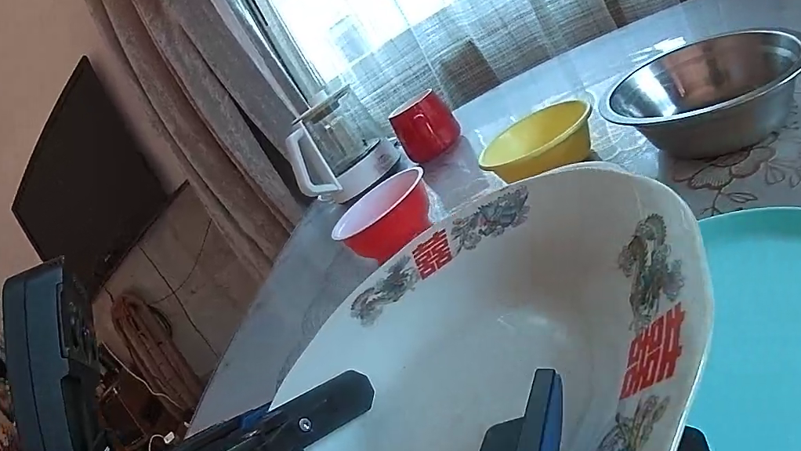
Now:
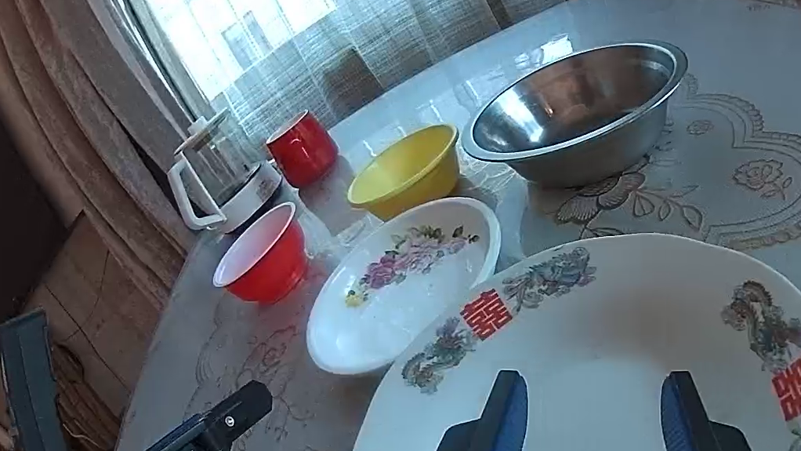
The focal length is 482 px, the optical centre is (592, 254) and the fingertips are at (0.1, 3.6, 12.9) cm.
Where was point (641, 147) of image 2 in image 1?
[770, 124]
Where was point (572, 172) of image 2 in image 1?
[705, 143]
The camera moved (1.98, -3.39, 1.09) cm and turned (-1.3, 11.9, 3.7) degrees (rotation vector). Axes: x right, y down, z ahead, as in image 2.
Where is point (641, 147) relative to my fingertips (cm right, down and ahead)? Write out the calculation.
Match in image 1: (770, 124)
Lens distortion: too large to triangulate
Depth by eye ~ 32.4 cm
Right of the camera ~ 3.4 cm
Down from the camera ~ -7.3 cm
From the fingertips = (right, down, depth) - fingertips = (3.4, -7.3, 32.4) - (0.1, 3.6, 12.9) = (3.3, -10.9, 19.5) cm
Between the fingers? no
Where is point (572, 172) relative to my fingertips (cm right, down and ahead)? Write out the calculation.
Match in image 1: (705, 143)
Lens distortion: too large to triangulate
Depth by eye ~ 32.1 cm
Right of the camera = (x - centre x) * depth / focal length = (572 - 592) * 32.1 / 482 = -1.3 cm
Down from the camera = (y - centre y) * depth / focal length = (172 - 254) * 32.1 / 482 = -5.5 cm
From the fingertips = (right, down, depth) - fingertips = (-1.3, -5.5, 32.1) - (0.1, 3.6, 12.9) = (-1.4, -9.1, 19.2) cm
Between the fingers? no
